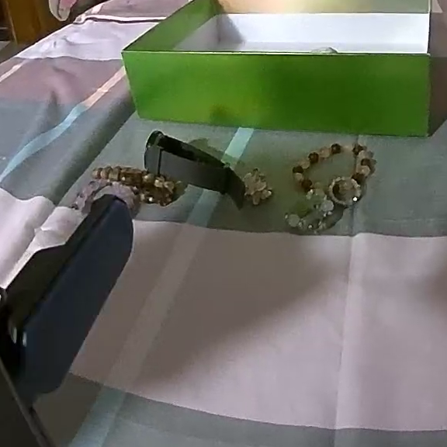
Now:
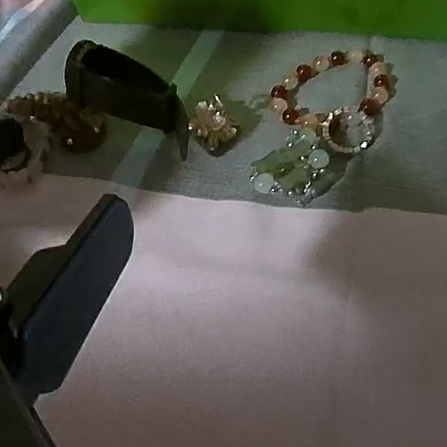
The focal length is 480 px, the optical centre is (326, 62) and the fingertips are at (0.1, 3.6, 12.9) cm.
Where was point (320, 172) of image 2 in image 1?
[328, 214]
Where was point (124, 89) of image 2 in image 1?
[193, 163]
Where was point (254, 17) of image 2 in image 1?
[274, 119]
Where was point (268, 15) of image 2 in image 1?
[285, 118]
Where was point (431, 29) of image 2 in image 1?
[398, 129]
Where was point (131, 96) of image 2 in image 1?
[201, 170]
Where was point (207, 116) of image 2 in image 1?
[253, 182]
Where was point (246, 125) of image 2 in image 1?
[277, 189]
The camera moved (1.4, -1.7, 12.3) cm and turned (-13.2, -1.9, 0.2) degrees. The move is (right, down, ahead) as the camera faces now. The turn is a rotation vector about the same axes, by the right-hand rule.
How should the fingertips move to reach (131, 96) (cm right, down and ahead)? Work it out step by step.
Same point in image 1: (201, 170)
Lens distortion: large, but it has little effect on this depth
Without the rotation = (201, 170) rotated by (13.2, 1.9, -0.2) degrees = (221, 58)
Parallax in x = 221 − 131 = 90 px
Pixels from centre = 221 − 326 = -105 px
Depth = (focal length × move right − pixels from centre × move ahead) / parallax = (480 × 1.4 − (-105) × 12.3) / 90 = (672 − (-1291.5)) / 90 = 1963.5 / 90 = 21.8 cm
Right of the camera ≈ -9.5 cm
Down from the camera ≈ 1.7 cm
Offset = (right, down, depth) − fingertips = (-9.5, 1.7, 21.8) − (0.1, 3.6, 12.9) = (-9.6, -1.9, 8.9) cm
Is that point where the fingertips would close? no
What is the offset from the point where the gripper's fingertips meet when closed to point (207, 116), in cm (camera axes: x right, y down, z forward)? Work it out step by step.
Same point in image 1: (253, 182)
Lens distortion: small
Without the rotation = (253, 182) rotated by (13.2, 1.9, -0.2) degrees = (271, 69)
Parallax in x = 271 − 207 = 64 px
Pixels from centre = 271 − 326 = -55 px
Depth = (focal length × move right − pixels from centre × move ahead) / parallax = (480 × 1.4 − (-55) × 12.3) / 64 = (672 − (-676.5)) / 64 = 1348.5 / 64 = 21.1 cm
Right of the camera ≈ -5.4 cm
Down from the camera ≈ 2.4 cm
Offset = (right, down, depth) − fingertips = (-5.4, 2.4, 21.1) − (0.1, 3.6, 12.9) = (-5.5, -1.2, 8.2) cm
Is that point where the fingertips would close? no
